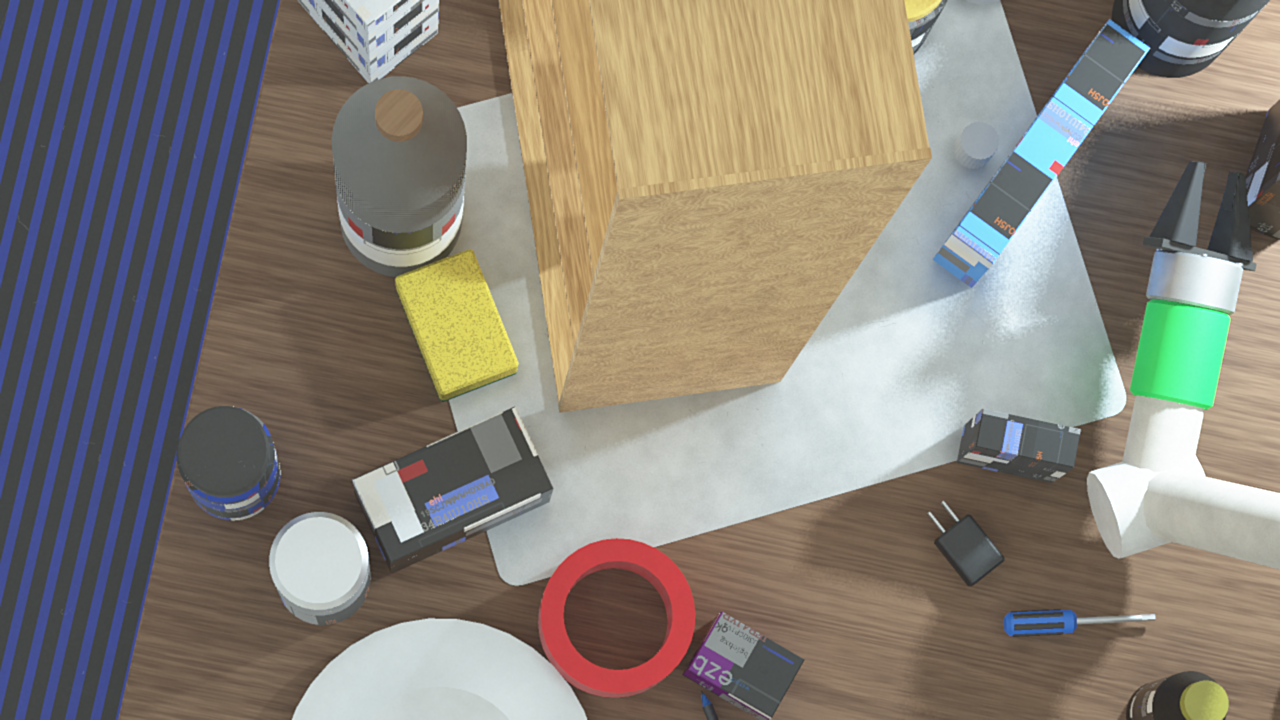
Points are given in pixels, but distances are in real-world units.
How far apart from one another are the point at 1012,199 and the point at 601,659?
43.5 centimetres

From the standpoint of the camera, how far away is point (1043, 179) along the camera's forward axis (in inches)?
90.39

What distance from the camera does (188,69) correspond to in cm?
331.8

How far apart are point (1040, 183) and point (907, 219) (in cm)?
12.1

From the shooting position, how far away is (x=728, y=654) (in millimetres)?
2262

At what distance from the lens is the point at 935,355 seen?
236.2 cm

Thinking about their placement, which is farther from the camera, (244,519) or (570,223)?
(244,519)

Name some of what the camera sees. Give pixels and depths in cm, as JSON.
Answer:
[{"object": "can", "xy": [320, 568], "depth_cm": 218.5}, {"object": "box", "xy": [743, 667], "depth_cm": 226.1}]

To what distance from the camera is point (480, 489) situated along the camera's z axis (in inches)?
88.43

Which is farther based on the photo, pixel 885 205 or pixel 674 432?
pixel 674 432

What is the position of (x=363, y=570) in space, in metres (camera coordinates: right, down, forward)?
(-0.185, 0.141, 2.188)

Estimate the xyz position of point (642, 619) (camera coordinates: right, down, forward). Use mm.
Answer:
(2, 184, 2316)

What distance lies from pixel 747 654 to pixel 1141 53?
0.51m

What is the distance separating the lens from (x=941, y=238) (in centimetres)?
237.7

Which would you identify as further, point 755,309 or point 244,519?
point 244,519

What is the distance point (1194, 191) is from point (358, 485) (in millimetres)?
611

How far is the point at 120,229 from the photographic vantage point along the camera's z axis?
10.780 ft

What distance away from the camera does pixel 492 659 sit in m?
2.29
